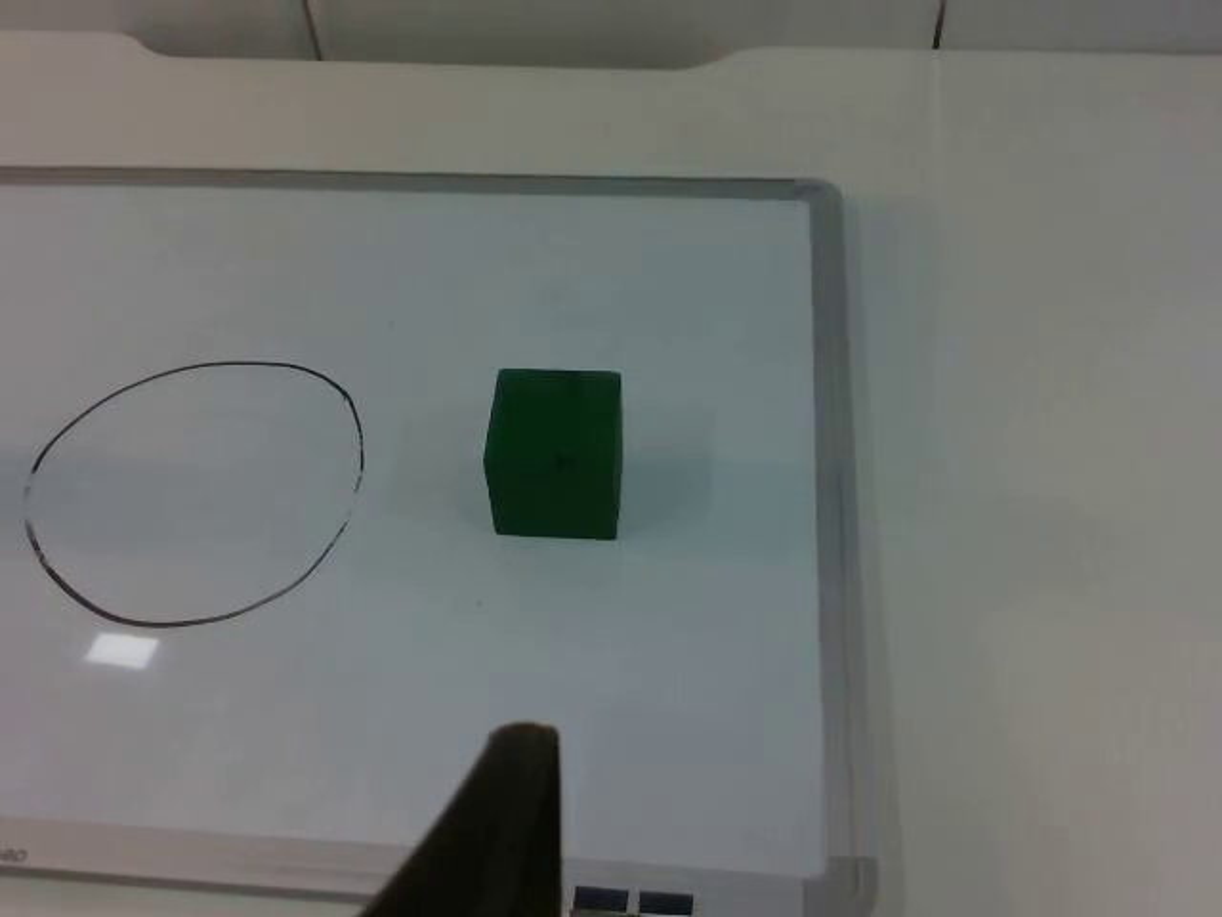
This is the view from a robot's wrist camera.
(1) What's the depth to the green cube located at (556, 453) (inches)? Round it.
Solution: That's 17 in.
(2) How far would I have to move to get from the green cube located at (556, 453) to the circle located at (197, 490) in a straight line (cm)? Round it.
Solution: Close to 17 cm.
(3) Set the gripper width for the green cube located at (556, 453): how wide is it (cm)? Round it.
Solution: Maybe 5 cm.
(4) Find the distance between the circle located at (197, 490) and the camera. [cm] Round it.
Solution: Roughly 49 cm from the viewpoint.
